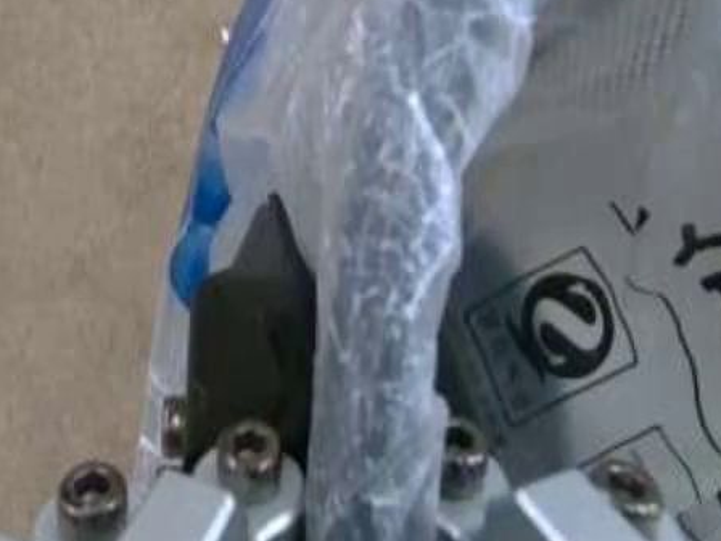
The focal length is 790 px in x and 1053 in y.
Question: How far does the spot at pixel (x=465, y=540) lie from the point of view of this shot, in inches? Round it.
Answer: about 4in

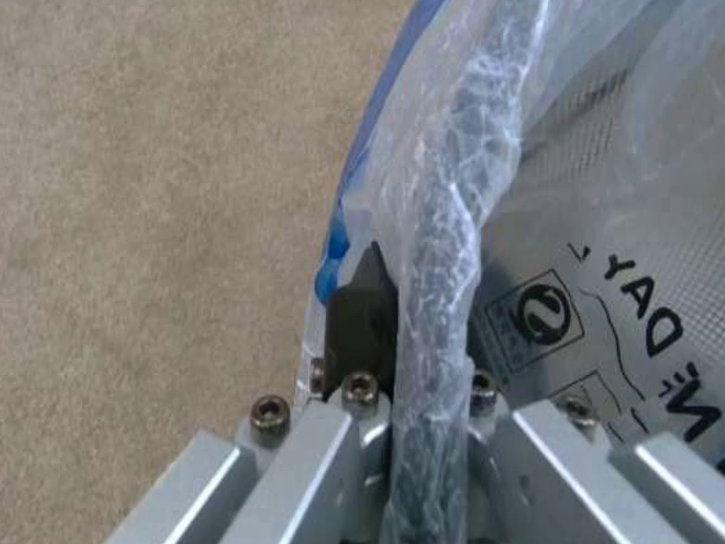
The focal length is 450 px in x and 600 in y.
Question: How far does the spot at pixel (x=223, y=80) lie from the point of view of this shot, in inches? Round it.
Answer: about 18in

